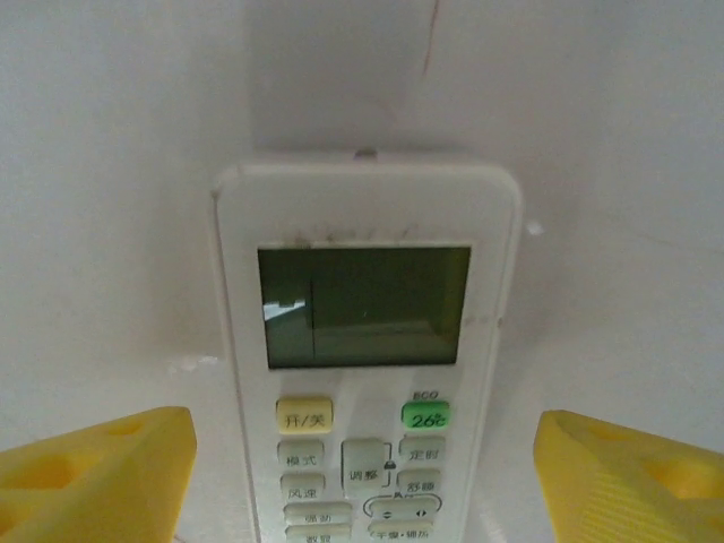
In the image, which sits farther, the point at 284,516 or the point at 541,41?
the point at 284,516

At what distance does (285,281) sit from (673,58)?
8.3 cm

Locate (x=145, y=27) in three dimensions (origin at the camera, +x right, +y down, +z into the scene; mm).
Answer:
(-36, -41, 75)

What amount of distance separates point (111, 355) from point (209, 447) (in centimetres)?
3.5

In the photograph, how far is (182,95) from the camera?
3.14 inches

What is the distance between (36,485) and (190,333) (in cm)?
3.9

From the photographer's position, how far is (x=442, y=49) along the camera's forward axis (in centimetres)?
7.9

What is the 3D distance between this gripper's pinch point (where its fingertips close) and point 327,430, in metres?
0.008

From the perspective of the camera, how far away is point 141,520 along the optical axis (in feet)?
0.24

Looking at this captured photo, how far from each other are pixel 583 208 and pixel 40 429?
13.9cm

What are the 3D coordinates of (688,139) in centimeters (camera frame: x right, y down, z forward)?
(6.6, -2.7, 8.8)

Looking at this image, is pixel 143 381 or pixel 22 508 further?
pixel 143 381

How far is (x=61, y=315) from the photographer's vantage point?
0.318 ft

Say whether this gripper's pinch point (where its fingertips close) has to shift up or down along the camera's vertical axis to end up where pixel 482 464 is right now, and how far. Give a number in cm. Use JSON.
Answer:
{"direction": "down", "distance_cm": 2.1}

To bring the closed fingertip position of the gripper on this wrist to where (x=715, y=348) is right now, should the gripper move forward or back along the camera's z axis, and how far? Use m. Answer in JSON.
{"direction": "forward", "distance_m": 0.018}

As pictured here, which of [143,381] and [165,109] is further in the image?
[143,381]

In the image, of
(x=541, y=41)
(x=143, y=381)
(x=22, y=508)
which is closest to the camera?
(x=22, y=508)

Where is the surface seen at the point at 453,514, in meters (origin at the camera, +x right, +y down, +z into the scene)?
(0.023, 0.060, 0.110)

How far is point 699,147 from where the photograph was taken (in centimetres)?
8.9

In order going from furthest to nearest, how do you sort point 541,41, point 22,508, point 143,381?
point 143,381
point 541,41
point 22,508

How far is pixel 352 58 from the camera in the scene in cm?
7.9

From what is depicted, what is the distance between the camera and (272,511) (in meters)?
0.11

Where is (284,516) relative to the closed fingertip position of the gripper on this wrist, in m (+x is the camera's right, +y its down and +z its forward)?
(-0.020, 0.027, 0.015)

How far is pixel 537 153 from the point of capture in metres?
0.09

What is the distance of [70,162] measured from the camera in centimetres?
8.3

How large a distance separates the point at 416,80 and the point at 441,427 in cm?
7.1

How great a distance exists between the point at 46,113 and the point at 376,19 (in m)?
0.06
